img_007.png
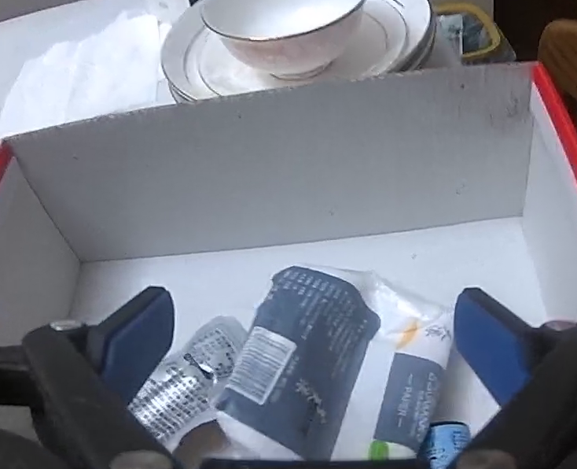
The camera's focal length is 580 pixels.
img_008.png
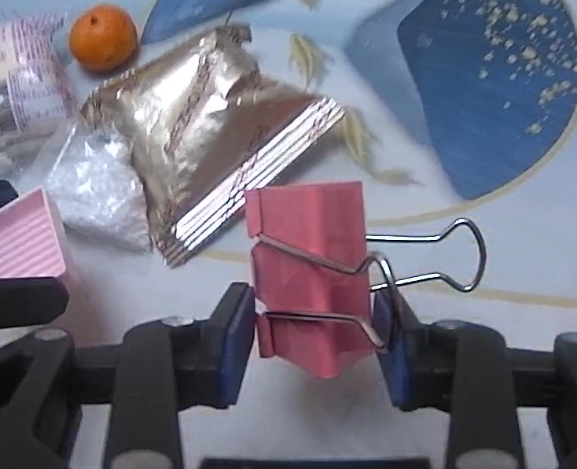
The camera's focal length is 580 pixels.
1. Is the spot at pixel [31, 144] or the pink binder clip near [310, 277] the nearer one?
pink binder clip near [310, 277]
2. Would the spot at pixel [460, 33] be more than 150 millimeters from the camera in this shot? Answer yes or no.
yes
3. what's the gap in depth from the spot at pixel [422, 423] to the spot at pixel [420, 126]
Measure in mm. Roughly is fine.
61
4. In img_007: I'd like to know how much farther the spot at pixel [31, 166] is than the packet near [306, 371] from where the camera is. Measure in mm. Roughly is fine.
77
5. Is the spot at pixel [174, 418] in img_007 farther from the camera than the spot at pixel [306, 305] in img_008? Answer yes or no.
yes
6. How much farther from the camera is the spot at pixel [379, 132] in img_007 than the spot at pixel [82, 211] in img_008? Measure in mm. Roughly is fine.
42
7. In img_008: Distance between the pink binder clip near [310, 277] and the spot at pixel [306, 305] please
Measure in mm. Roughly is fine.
7
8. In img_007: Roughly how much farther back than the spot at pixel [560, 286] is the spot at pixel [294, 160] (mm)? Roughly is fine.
44
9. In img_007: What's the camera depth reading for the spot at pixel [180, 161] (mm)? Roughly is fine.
300
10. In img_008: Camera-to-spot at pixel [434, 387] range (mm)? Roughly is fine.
102
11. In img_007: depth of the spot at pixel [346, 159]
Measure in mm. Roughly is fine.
296
